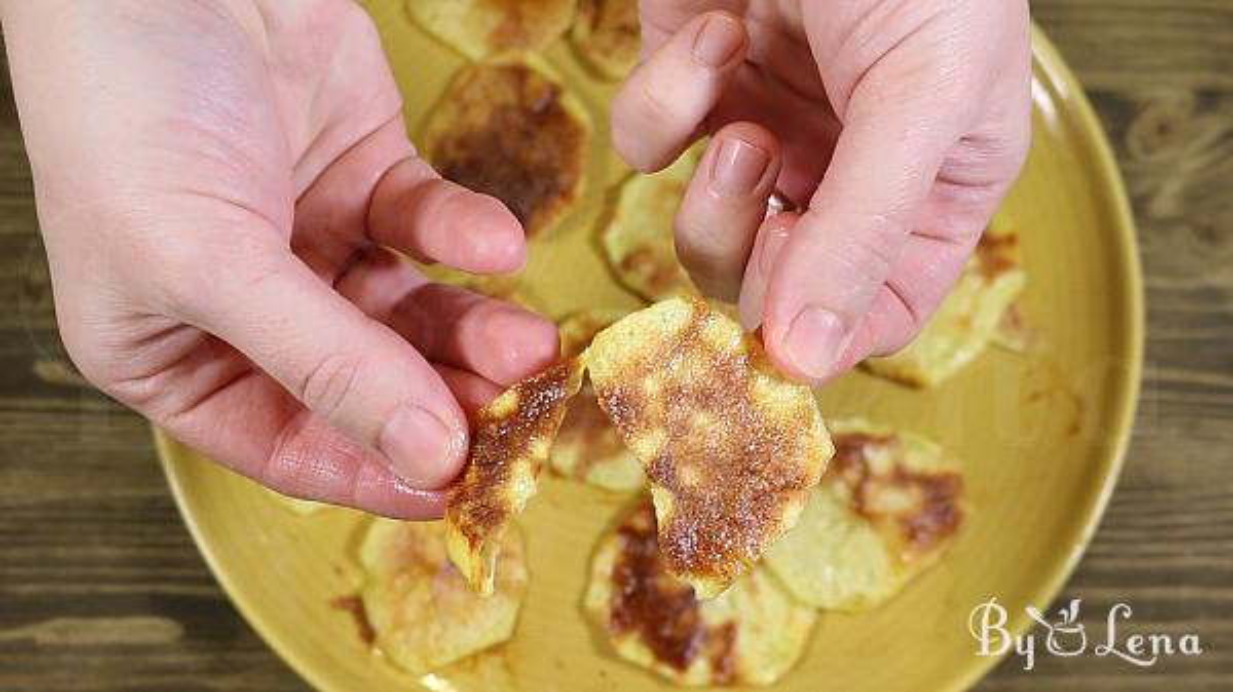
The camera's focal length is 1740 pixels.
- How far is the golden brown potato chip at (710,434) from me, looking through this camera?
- About 32.4 cm
